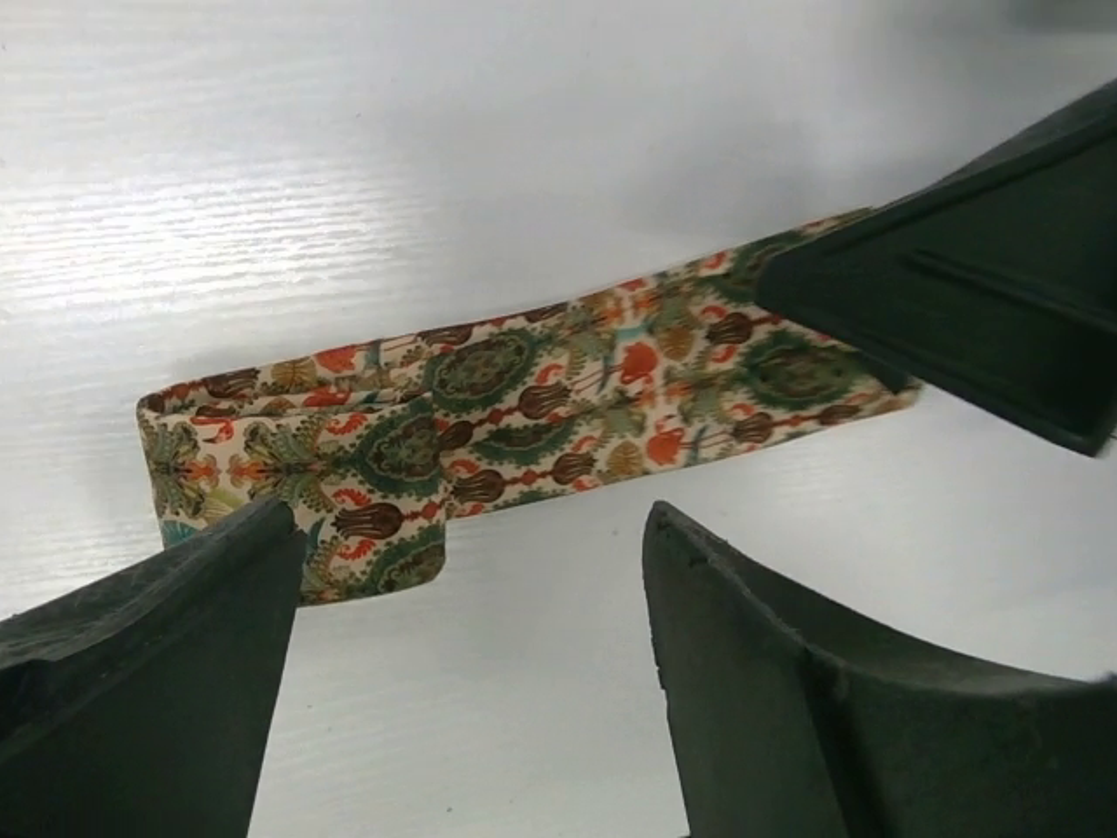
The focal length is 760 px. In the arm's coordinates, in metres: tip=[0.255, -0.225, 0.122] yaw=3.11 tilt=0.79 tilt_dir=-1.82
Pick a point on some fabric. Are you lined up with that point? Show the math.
Fabric: at (412, 432)
Where the gripper would land, going straight down: (428, 456)
Offset right in the image ≈ -0.004 m
Offset up in the image ≈ 0.007 m
Image right, in the arm's axes = (cos(yaw), sin(yaw)) = (cos(3.11), sin(3.11)) = (-1.000, 0.032)
Image up, in the arm's axes = (-sin(yaw), cos(yaw)) = (-0.032, -1.000)
Move = offset right * image right + offset up * image up = -0.004 * (-1.000, 0.032) + 0.007 * (-0.032, -1.000) = (0.004, -0.007) m
Goal = tip + move = (0.255, -0.225) + (0.004, -0.007) = (0.259, -0.232) m
Length of the move = sqrt(0.004^2 + (-0.007)^2) = 0.008 m
Lined up (within 0.02 m)? 0.008 < 0.02, so yes
